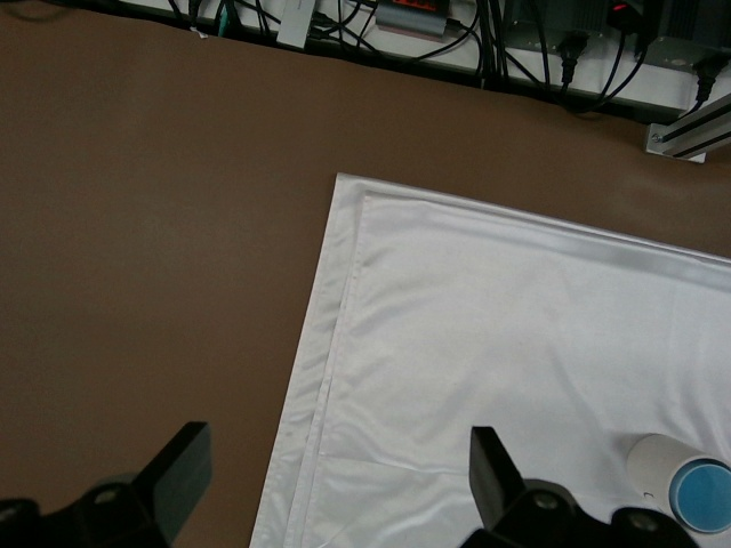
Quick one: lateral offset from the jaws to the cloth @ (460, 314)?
Right: 13.1cm.
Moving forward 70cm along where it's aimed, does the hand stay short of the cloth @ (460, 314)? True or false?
False.
